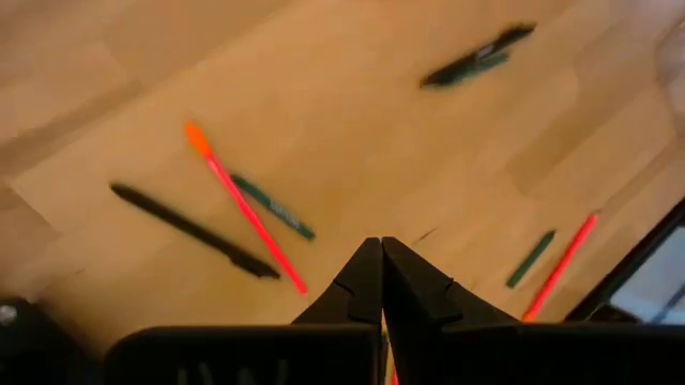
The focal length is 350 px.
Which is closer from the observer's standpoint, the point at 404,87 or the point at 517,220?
the point at 404,87

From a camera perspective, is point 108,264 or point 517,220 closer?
point 108,264

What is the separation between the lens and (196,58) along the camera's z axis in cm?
25.8

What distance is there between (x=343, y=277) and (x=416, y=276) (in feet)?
0.054

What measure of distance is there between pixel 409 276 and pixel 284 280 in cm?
24.8

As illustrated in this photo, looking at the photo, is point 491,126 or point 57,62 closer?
point 57,62

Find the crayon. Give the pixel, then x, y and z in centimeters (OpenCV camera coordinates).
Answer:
(531, 258), at (22.0, 7.4, 40.9)

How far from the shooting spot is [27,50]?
22.4 cm

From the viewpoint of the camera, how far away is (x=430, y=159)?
0.341 m

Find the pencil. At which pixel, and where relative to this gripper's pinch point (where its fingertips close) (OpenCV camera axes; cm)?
(562, 265), offset (25.7, 6.7, 31.4)

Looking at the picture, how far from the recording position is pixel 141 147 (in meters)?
0.255

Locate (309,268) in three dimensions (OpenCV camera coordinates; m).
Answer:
(-0.033, 0.066, 0.315)

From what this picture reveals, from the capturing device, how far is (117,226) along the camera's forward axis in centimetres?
25.7

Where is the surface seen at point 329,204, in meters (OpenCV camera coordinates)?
(-0.015, 0.008, 0.312)

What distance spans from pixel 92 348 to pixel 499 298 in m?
0.398

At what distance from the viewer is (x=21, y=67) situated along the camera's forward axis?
0.224 meters

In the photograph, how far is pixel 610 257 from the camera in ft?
1.511

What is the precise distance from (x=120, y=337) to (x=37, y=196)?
0.396ft

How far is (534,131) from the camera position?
14.96 inches
